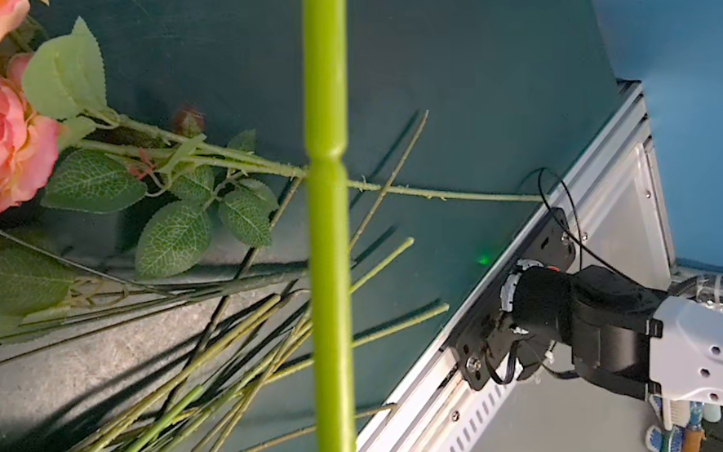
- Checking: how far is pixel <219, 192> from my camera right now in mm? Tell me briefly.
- 343 mm, roughly.
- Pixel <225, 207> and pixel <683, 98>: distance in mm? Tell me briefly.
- 598 mm
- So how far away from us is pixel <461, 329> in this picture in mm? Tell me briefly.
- About 530 mm.
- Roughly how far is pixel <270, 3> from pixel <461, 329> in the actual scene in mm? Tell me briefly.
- Estimated: 327 mm.
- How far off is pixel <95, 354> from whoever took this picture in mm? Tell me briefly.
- Approximately 318 mm.
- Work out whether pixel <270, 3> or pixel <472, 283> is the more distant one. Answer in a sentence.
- The farther one is pixel <472, 283>.
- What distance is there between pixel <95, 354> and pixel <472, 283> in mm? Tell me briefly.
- Roughly 339 mm.
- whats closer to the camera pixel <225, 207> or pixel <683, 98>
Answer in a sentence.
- Pretty sure it's pixel <225, 207>.
